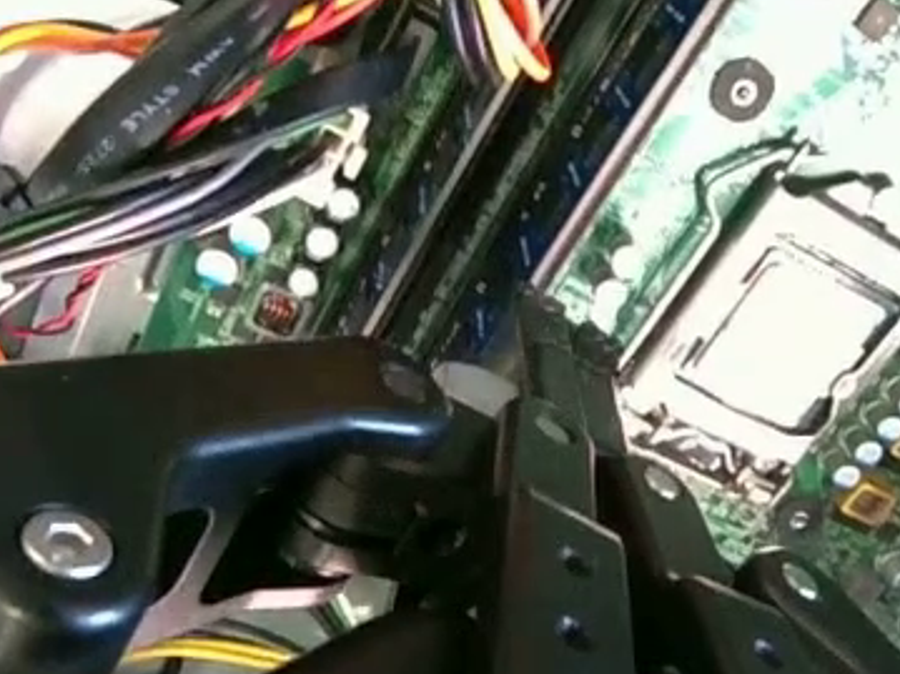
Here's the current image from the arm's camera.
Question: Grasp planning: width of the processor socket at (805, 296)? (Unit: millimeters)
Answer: 56 mm

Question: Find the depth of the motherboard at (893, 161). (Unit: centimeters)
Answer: 19.1 cm

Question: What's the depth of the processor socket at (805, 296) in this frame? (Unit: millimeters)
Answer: 201 mm

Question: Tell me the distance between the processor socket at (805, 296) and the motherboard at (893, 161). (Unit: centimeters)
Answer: 3.0 cm

